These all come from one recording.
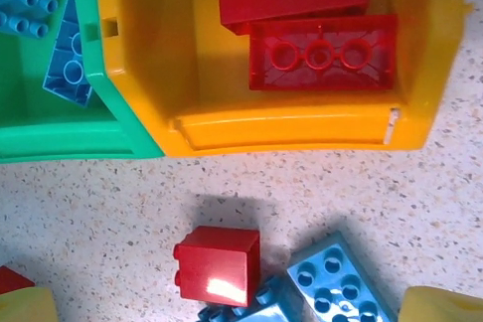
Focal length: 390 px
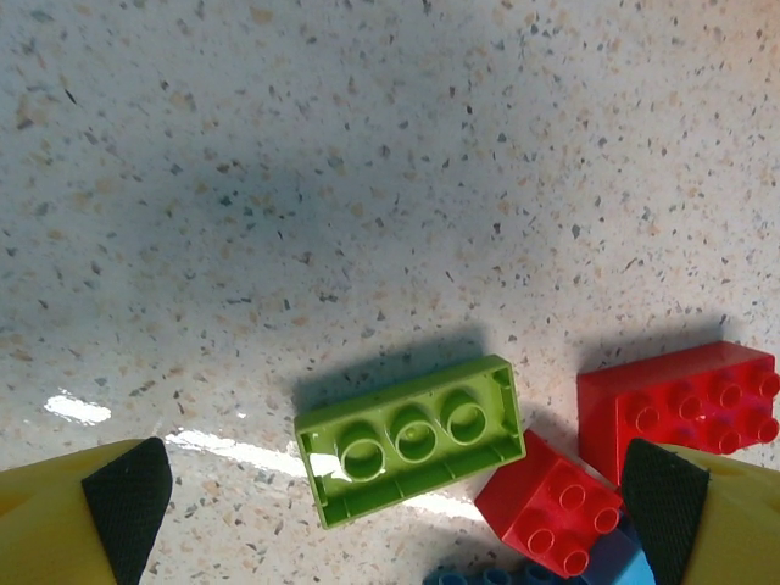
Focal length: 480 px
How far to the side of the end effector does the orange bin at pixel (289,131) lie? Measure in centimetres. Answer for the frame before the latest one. 2.8 cm to the right.
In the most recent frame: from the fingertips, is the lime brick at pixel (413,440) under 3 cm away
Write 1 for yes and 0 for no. 0
